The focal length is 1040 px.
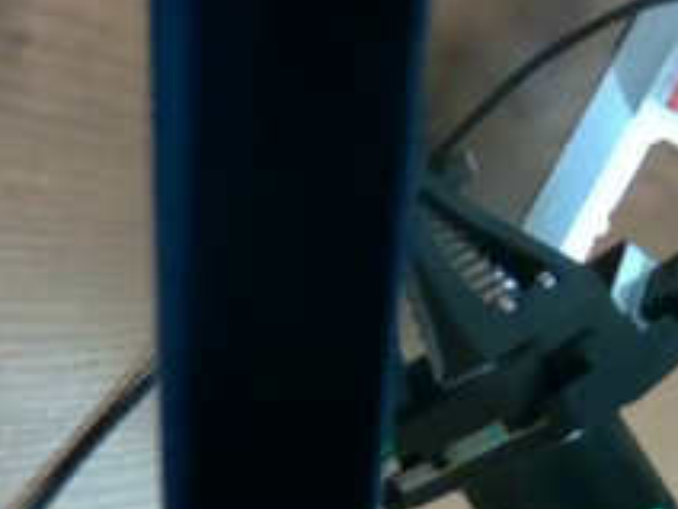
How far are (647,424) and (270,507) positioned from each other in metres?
0.94

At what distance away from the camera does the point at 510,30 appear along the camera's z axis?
0.41 meters

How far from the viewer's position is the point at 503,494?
307 mm

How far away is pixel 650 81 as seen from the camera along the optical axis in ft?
1.66

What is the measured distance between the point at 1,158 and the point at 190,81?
18.7 centimetres

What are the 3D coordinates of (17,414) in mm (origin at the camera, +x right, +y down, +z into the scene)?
(-86, 43, 270)

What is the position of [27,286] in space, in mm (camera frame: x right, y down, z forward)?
(-76, 8, 250)

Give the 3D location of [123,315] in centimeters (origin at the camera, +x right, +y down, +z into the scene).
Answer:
(-6.1, 1.7, 29.0)

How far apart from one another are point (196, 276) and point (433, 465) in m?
0.27

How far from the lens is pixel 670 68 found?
496mm

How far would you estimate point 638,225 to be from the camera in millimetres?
754

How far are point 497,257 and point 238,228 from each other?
284mm

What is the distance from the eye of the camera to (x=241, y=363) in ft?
0.17

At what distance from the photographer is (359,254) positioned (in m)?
0.05

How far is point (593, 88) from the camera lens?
519mm

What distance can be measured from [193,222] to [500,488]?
272 mm

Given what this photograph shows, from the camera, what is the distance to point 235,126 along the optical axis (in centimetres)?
4.8
